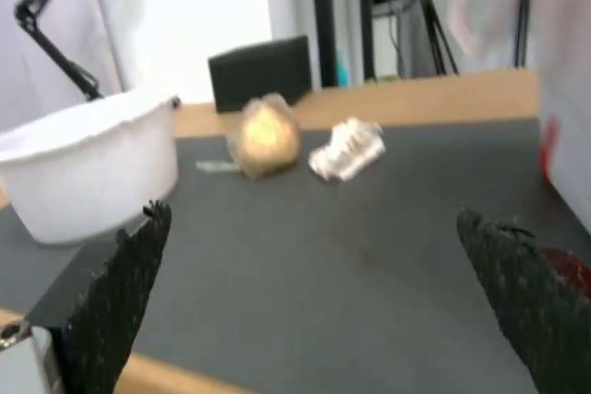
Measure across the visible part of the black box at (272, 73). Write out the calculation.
True size ≈ 22.0 cm
Opposite edges: (212, 84), (310, 67)
Size in the image = √((310 - 212)² + (84 - 67)²) = 99 px
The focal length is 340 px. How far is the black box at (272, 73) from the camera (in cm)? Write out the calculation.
Distance = focal length · true size / size in the image = 340 · 22.0 / 99 = 75.6 cm
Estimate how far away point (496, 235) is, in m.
0.099
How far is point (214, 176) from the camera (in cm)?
46.2
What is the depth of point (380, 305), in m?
0.234
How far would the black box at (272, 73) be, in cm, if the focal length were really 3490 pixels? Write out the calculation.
Distance = focal length · true size / size in the image = 3490 · 22.0 / 99 = 775.6 cm
